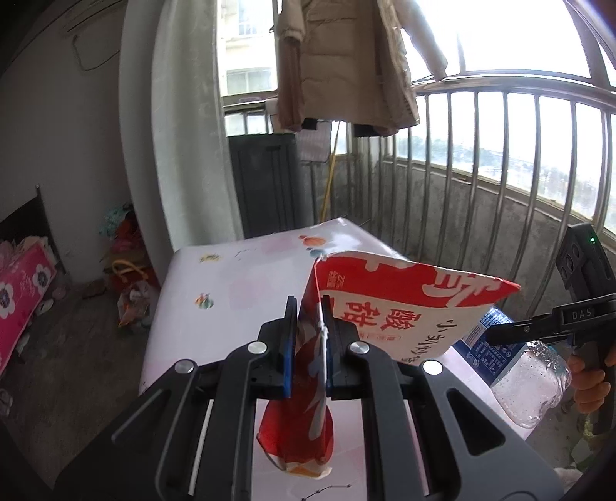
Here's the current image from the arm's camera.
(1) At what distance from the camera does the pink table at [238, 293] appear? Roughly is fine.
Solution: It's roughly 19 inches from the lens.
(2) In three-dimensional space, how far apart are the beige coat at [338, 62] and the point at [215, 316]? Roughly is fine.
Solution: Around 36 inches.
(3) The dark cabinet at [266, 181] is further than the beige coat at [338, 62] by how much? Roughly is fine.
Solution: by 15 inches
